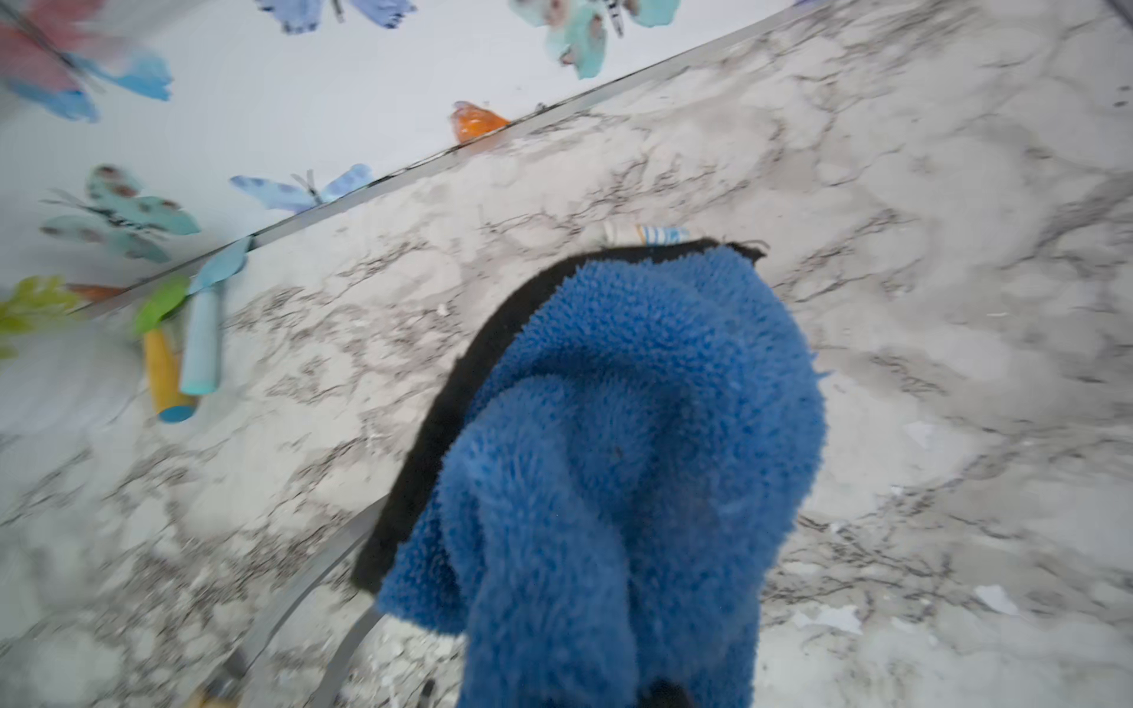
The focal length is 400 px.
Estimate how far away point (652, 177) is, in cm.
32.4
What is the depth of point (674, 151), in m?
0.325
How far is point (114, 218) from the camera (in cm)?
42.6
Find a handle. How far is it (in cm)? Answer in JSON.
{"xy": [202, 340], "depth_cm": 39.5}
